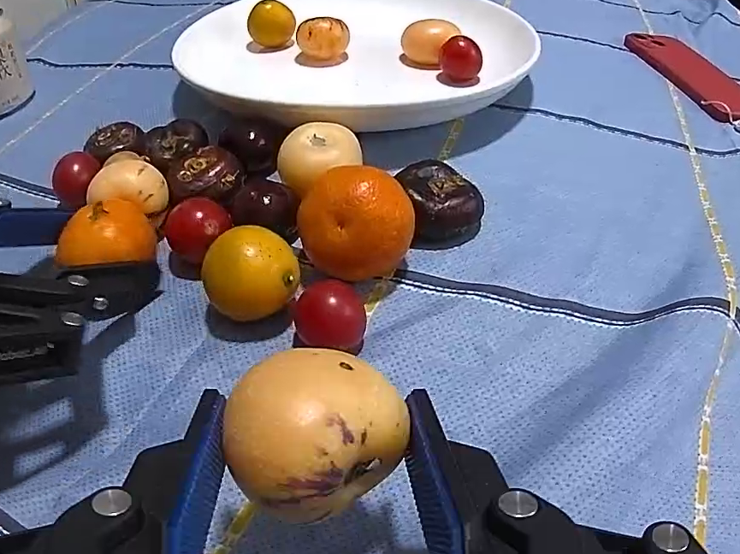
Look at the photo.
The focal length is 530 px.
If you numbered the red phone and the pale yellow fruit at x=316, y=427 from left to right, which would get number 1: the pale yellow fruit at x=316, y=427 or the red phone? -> The pale yellow fruit
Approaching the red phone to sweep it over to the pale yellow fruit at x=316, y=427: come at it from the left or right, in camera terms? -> Right
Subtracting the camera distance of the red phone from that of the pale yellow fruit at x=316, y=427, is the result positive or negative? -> Negative
